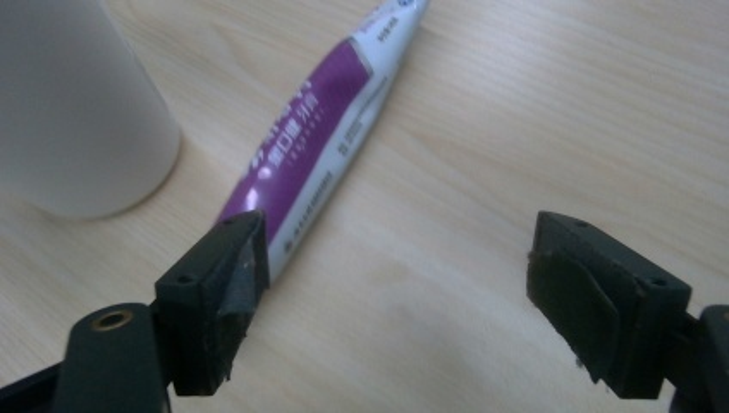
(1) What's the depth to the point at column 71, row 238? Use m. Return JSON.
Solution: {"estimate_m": 0.166}
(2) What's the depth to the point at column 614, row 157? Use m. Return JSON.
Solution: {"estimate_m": 0.180}
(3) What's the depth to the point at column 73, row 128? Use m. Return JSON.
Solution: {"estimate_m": 0.123}
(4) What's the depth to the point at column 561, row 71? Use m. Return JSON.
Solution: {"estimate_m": 0.204}
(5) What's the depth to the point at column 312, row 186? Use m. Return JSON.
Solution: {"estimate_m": 0.148}
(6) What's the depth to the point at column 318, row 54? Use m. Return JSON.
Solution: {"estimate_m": 0.211}
